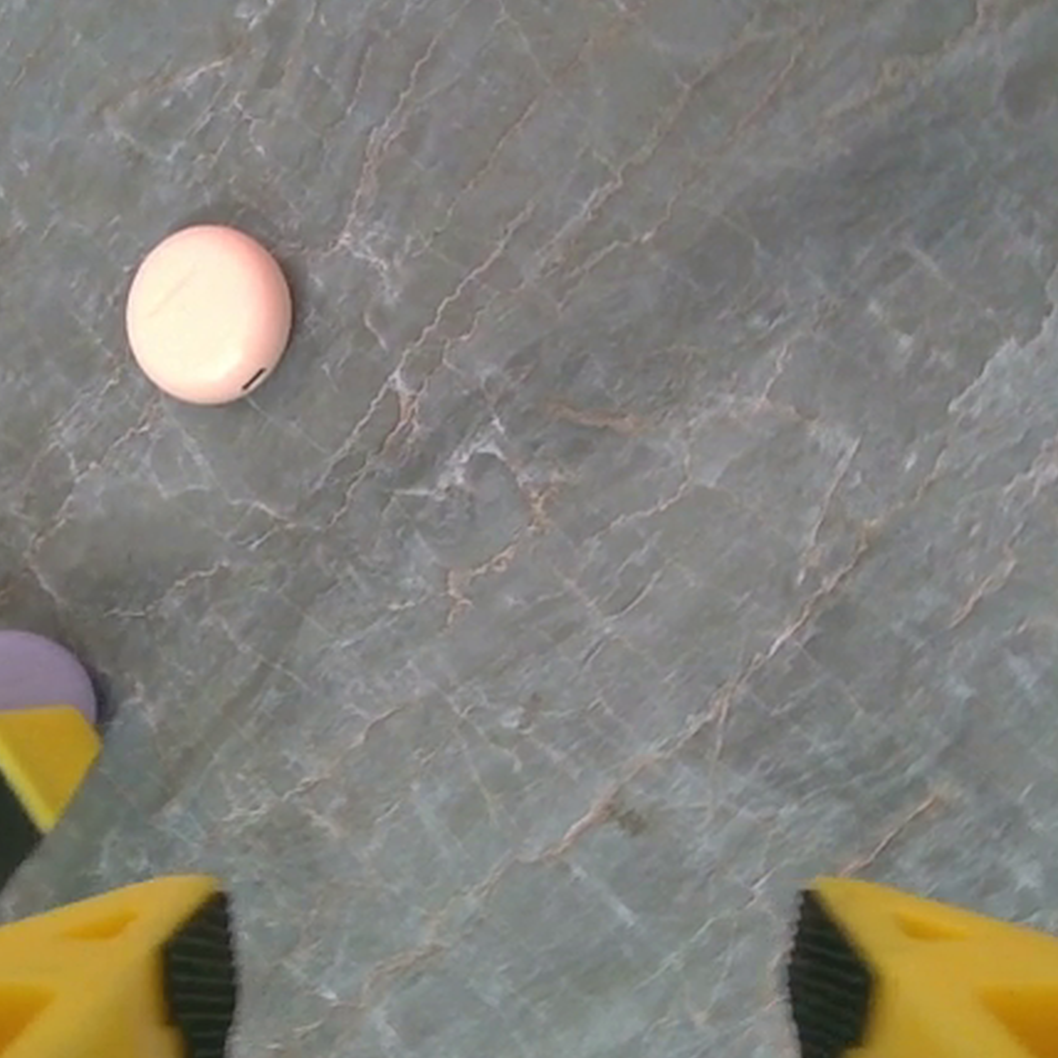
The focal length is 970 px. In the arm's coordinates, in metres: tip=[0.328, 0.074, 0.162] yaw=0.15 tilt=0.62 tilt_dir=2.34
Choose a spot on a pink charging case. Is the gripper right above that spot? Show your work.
Pink charging case: at (211, 315)
Where the gripper would land: (746, 726)
Offset right in the image: about -0.138 m
Offset up in the image: about 0.108 m
Image right, in the arm's axes = (cos(yaw), sin(yaw)) = (cos(0.15), sin(0.15)) = (0.989, 0.149)
Image up, in the arm's axes = (-sin(yaw), cos(yaw)) = (-0.149, 0.989)
Move = offset right * image right + offset up * image up = -0.138 * (0.989, 0.149) + 0.108 * (-0.149, 0.989) = (-0.153, 0.086) m
Target = tip + move = (0.328, 0.074) + (-0.153, 0.086) = (0.175, 0.160) m
Distance to move = sqrt((-0.153)^2 + 0.086^2) = 0.176 m
Lined up (within 0.02 m)? 0.176 >= 0.02, so no
